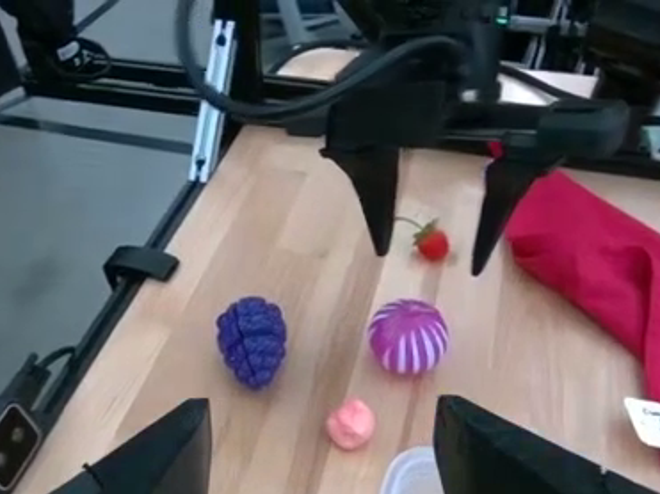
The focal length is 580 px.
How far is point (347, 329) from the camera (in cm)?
43.1
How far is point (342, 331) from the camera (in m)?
0.430
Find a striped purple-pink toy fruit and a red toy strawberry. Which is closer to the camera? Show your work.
Striped purple-pink toy fruit: pixel (408, 331), depth: about 37.7 cm
Red toy strawberry: pixel (431, 240), depth: about 46.7 cm
Compare the depths: 37.7 < 46.7
Answer: striped purple-pink toy fruit
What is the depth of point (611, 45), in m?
0.468
